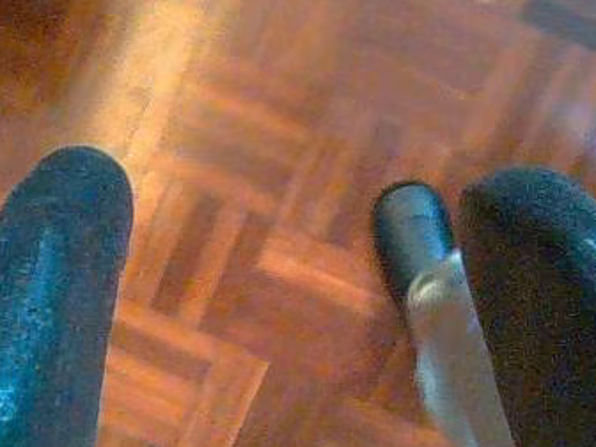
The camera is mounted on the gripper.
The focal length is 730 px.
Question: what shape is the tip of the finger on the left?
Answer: it's rounded.

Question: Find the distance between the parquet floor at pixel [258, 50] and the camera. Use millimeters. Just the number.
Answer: 660

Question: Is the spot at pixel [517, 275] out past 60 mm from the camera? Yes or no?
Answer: Yes

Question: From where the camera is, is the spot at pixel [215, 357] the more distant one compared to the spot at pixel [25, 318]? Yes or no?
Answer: Yes

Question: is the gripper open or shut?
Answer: it's open, with a wide gap between its fingers.

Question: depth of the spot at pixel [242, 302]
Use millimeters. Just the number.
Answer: 704

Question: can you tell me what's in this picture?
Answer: a blurry view looking down at a brown wooden floor, with dark rounded gripper fingers at the left and right and a shiny silver object with a dark rounded end beside the right one.

